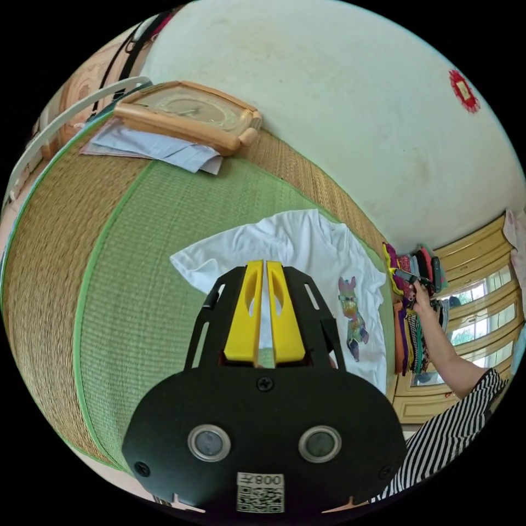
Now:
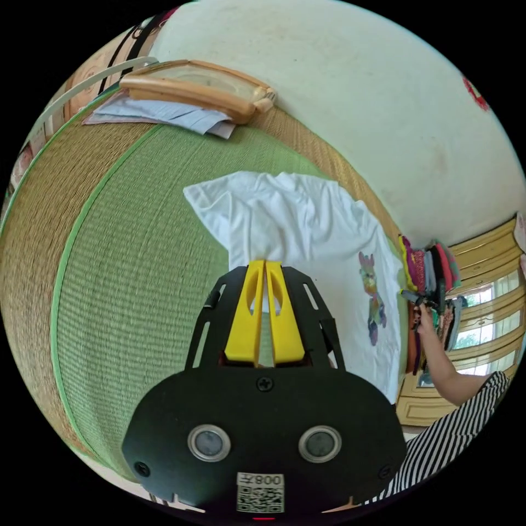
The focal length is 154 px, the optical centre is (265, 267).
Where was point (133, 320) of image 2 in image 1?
[148, 339]
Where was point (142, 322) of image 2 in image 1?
[155, 341]
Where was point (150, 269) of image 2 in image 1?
[159, 299]
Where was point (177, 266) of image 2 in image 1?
[180, 295]
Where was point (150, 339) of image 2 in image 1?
[162, 353]
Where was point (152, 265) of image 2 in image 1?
[161, 296]
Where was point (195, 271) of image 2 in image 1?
[194, 299]
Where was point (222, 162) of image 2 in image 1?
[211, 199]
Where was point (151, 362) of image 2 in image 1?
[164, 370]
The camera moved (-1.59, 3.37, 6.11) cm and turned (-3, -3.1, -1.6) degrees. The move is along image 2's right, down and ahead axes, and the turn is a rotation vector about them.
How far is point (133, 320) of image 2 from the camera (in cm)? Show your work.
In image 1: (148, 339)
Lens distortion: too large to triangulate
Depth by eye: about 14.0 cm
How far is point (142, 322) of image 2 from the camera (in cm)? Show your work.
In image 1: (155, 341)
Lens distortion: too large to triangulate
Depth by eye: about 14.6 cm
